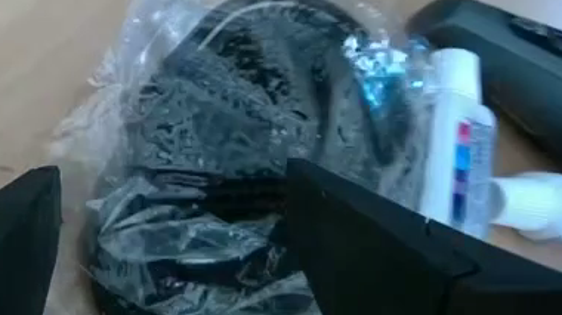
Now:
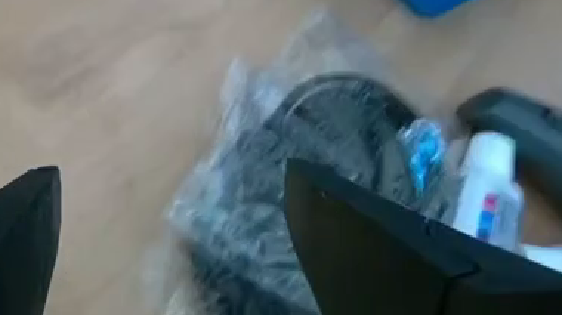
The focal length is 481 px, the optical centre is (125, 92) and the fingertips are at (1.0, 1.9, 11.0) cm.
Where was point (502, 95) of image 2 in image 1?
[458, 4]
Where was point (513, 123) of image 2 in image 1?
[480, 36]
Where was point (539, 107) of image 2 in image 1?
[502, 15]
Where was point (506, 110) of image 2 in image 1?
[467, 21]
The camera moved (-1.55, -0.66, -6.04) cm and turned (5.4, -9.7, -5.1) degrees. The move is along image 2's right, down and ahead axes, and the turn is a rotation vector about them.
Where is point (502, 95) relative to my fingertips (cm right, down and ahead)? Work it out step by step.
In image 1: (458, 4)
Lens distortion: small
With the camera's turn undone = (458, 4) rotated by (-5.4, 9.7, 5.1) degrees = (597, 78)
Shift in x = 597 - 502 = 95 px
Pixels from centre = 597 - 125 = 472 px
Depth = (focal length * move right - pixels from centre * move ahead) / shift = (481 * (-1.55) - 472 * (-6.04)) / 95 = (-745.55 - (-2850.88)) / 95 = 2105.33 / 95 = 22.2 cm
Right of the camera: about 17.7 cm
Down from the camera: about 0.1 cm
Offset = (right, down, depth) - fingertips = (17.7, 0.1, 22.2) - (1.0, 1.9, 11.0) = (16.7, -1.8, 11.2) cm
Is that point where the fingertips would close? no
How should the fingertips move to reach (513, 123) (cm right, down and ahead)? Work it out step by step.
In image 1: (480, 36)
Lens distortion: small
With the camera's turn undone = (480, 36) rotated by (-5.4, 9.7, 5.1) degrees = (626, 117)
Shift in x = 626 - 513 = 113 px
Pixels from centre = 626 - 125 = 501 px
Depth = (focal length * move right - pixels from centre * move ahead) / shift = (481 * (-1.55) - 501 * (-6.04)) / 113 = (-745.55 - (-3026.04)) / 113 = 2280.49 / 113 = 20.2 cm
Right of the camera: about 16.6 cm
Down from the camera: about 1.3 cm
Offset = (right, down, depth) - fingertips = (16.6, 1.3, 20.2) - (1.0, 1.9, 11.0) = (15.6, -0.6, 9.2) cm
Is that point where the fingertips would close? no
